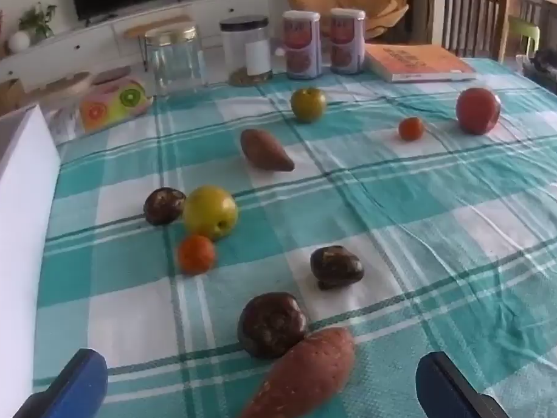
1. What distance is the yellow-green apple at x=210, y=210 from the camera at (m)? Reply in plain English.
The yellow-green apple at x=210, y=210 sits 0.319 m from the camera.
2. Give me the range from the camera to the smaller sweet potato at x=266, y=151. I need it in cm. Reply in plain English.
Along the camera's viewing axis, the smaller sweet potato at x=266, y=151 is 39.6 cm out.
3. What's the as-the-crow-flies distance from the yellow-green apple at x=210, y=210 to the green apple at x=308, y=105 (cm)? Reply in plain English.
From the yellow-green apple at x=210, y=210 to the green apple at x=308, y=105 it is 23.9 cm.
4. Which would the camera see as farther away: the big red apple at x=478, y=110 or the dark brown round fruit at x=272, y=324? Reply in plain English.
Measured from the camera, the farther of the big red apple at x=478, y=110 and the dark brown round fruit at x=272, y=324 is the big red apple.
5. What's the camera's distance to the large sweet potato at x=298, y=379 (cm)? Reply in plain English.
Along the camera's viewing axis, the large sweet potato at x=298, y=379 is 20.7 cm out.
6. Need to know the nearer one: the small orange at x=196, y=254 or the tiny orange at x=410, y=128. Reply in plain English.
Looking at the small orange at x=196, y=254 and the tiny orange at x=410, y=128, the camera sits closer to the small orange.
